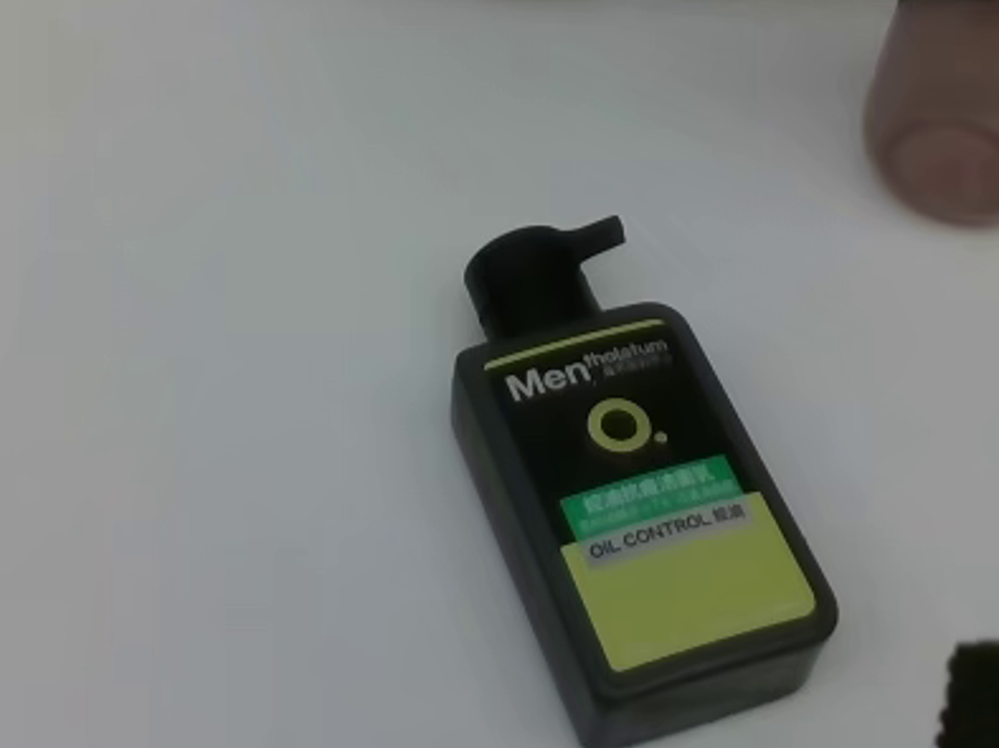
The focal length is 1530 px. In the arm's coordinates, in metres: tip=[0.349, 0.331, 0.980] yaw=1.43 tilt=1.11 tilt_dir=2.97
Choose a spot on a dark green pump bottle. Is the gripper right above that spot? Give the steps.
Dark green pump bottle: at (642, 508)
Going straight down, the gripper lands: below the picture
Offset right in the picture ≈ 0.067 m
Offset up in the picture ≈ 0.152 m
Picture right, in the arm's axes = (cos(yaw), sin(yaw)) = (cos(1.43), sin(1.43)) = (0.140, 0.990)
Picture up, in the arm's axes = (-sin(yaw), cos(yaw)) = (-0.990, 0.140)
Move = offset right × picture right + offset up × picture up = 0.067 × (0.140, 0.990) + 0.152 × (-0.990, 0.140) = (-0.141, 0.088) m
Goal = tip + move = (0.349, 0.331) + (-0.141, 0.088) = (0.208, 0.419) m
Distance to move = √((-0.141)² + 0.088²) = 0.166 m
Lined up (within 0.02 m)? 0.166 ≥ 0.02, so no
